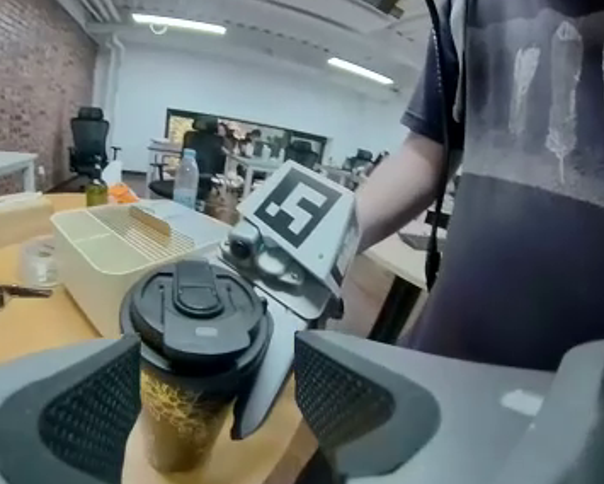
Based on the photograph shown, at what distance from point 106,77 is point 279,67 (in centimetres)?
321.3

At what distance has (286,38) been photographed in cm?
380.3

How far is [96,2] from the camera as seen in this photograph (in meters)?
1.69

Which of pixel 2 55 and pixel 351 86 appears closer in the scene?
pixel 2 55

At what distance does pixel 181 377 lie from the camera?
107 millimetres

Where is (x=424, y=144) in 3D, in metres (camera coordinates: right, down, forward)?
(0.170, -0.125, 0.340)

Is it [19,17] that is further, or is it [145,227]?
[19,17]

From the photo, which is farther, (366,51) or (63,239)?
(366,51)

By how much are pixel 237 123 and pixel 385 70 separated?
3047 millimetres

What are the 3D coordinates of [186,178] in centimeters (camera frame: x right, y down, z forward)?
(-30.2, -17.1, 62.0)

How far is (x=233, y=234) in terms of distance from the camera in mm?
189

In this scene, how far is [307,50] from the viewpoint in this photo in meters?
4.04

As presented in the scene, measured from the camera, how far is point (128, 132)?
349.4 cm

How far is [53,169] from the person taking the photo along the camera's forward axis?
219.0cm

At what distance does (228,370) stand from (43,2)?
3.56 metres

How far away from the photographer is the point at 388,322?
1.26 metres

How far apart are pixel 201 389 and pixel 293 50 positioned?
16.911 ft
